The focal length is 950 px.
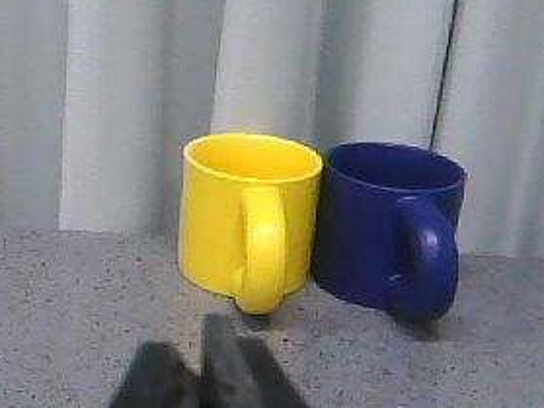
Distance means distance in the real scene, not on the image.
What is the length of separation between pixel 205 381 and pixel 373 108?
55.7cm

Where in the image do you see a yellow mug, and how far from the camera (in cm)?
(250,213), 56.0 cm

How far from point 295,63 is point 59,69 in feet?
0.533

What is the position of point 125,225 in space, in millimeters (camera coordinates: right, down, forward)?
(-105, 15, 681)

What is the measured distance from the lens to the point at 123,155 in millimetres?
660

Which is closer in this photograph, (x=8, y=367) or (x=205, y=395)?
(x=205, y=395)

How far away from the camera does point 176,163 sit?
2.242 feet

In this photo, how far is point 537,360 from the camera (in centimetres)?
57.0

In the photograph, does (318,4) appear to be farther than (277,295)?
Yes

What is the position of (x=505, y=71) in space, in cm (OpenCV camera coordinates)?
(15.5, -8.8, 65.0)

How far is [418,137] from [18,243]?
28.3 cm

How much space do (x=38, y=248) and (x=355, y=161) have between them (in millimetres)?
224

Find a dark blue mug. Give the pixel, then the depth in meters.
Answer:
[392, 229], 0.583 meters

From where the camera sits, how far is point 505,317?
616 millimetres

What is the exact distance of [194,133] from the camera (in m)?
0.676

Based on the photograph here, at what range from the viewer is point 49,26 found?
64.1cm

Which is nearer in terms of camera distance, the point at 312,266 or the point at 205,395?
the point at 205,395

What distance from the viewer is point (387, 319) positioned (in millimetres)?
597

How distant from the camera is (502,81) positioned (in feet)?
2.138
